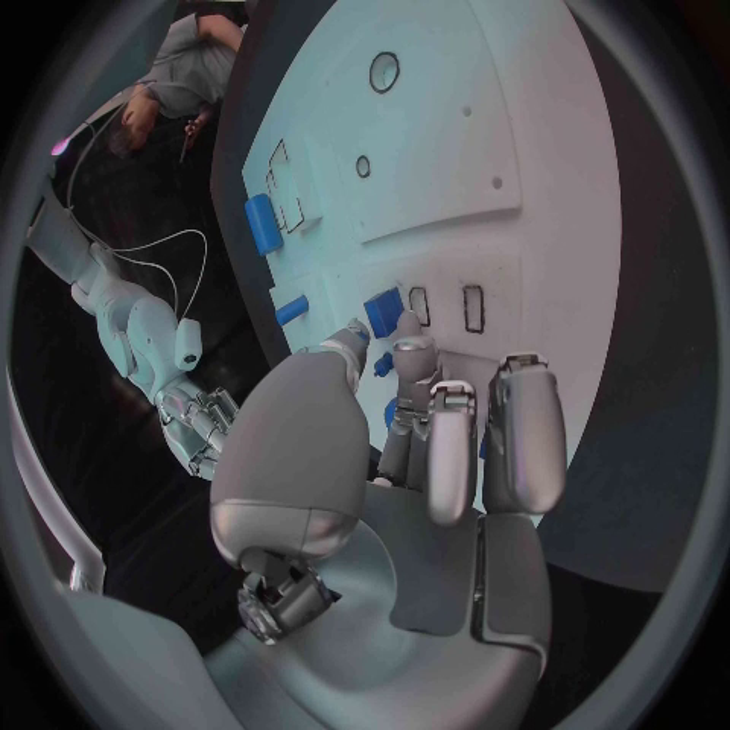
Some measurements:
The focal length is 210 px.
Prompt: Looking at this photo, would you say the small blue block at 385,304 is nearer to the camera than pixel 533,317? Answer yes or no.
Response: no

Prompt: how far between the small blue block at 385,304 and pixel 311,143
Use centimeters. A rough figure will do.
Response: 14 centimeters

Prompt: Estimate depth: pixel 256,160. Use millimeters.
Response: 194 millimeters

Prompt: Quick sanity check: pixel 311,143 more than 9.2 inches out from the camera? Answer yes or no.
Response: no

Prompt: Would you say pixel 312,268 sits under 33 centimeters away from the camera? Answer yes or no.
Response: yes

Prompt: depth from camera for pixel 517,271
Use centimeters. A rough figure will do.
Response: 8 centimeters

